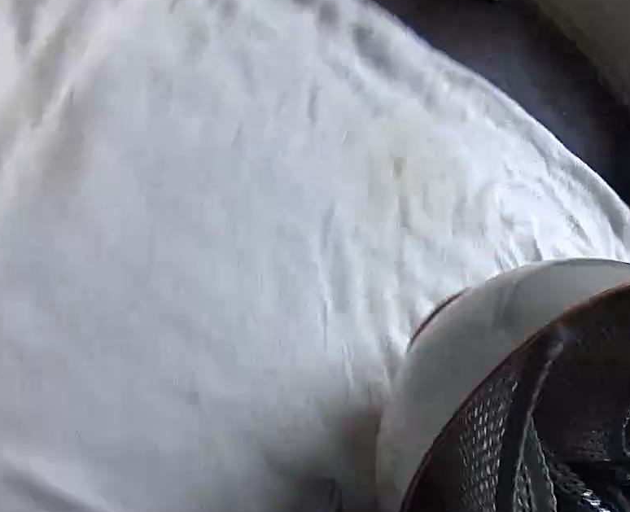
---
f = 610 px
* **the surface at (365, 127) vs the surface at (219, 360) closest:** the surface at (219, 360)
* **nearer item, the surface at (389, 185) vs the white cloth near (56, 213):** the white cloth near (56, 213)
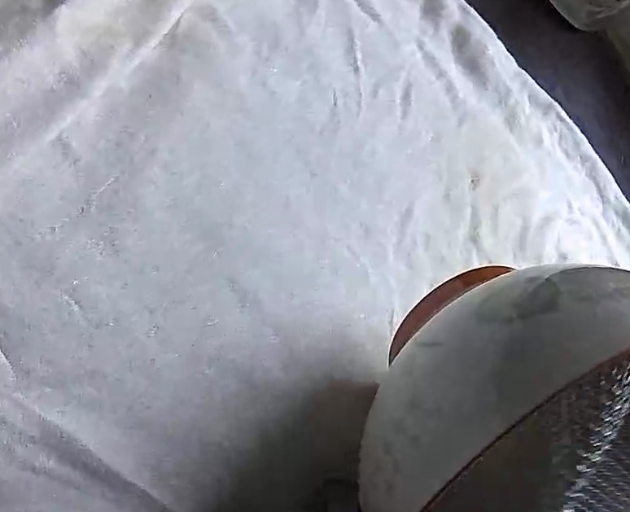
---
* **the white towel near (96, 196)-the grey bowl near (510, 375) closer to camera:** the grey bowl
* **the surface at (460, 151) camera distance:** 24.4 centimetres
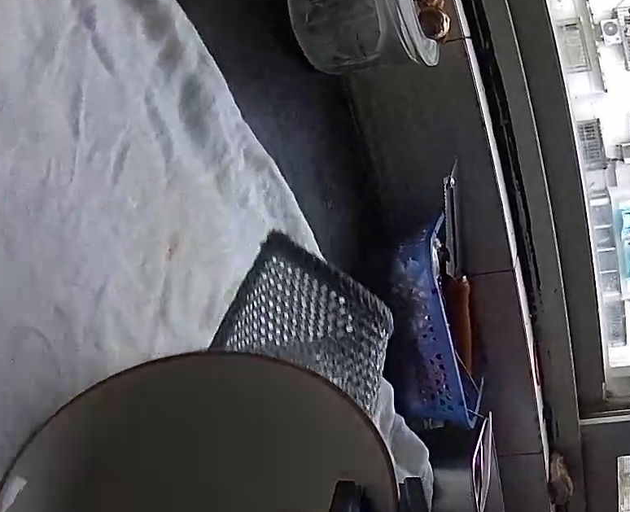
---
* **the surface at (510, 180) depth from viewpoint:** 52.4 centimetres
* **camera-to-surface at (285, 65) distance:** 38.5 centimetres
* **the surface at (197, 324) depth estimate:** 25.7 centimetres
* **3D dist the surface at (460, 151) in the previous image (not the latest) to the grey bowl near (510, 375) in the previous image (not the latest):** 15.8 centimetres
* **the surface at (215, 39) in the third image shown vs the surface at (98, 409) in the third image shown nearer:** the surface at (98, 409) in the third image shown
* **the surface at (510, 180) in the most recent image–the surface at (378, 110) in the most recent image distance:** 13.6 centimetres
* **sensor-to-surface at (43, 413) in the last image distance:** 17.1 centimetres
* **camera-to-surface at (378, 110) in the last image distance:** 49.2 centimetres
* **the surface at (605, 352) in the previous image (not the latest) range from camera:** 9.8 centimetres
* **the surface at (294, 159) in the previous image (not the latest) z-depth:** 19.0 centimetres
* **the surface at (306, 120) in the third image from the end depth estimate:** 24.0 centimetres
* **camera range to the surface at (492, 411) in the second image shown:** 10.1 centimetres
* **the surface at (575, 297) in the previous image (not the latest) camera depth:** 11.0 centimetres
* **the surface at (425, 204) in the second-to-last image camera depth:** 22.1 centimetres
